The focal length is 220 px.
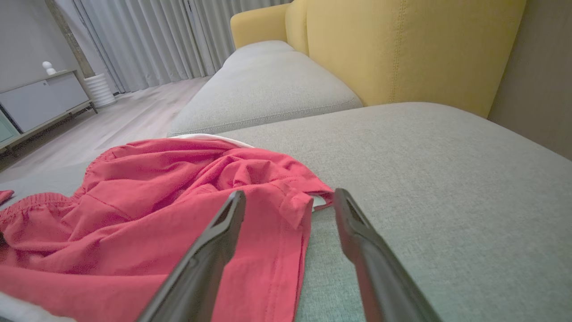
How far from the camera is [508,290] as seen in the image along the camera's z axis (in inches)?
5.39

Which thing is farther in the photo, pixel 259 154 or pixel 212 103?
pixel 212 103

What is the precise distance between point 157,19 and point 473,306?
398.4 centimetres

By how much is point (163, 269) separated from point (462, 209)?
0.828 ft

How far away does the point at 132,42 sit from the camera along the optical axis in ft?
9.784

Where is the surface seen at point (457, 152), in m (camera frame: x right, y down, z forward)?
(0.207, -0.032, 0.262)

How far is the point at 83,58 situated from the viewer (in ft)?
8.162

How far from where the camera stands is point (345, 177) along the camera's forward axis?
0.243 m

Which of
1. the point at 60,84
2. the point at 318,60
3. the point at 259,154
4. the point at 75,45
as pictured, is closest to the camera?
the point at 259,154

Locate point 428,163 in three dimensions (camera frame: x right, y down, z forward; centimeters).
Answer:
(16.3, -1.7, 25.0)

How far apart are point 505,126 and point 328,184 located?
1.993 ft

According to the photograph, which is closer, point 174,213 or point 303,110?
point 174,213

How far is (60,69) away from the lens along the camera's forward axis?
2.389 meters

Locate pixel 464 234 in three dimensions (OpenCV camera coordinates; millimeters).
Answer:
(143, 45, 173)

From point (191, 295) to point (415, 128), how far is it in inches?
13.90

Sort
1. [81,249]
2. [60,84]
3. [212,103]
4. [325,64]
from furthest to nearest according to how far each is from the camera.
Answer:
[60,84] > [325,64] > [212,103] > [81,249]

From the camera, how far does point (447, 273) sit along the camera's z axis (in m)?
0.151

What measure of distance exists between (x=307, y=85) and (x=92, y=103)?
9.637 feet

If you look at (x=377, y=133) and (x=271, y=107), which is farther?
(x=271, y=107)

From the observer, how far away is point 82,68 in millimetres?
2491

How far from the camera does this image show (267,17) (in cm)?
227.4

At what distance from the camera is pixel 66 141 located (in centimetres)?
181.0

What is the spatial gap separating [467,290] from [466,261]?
0.023 m
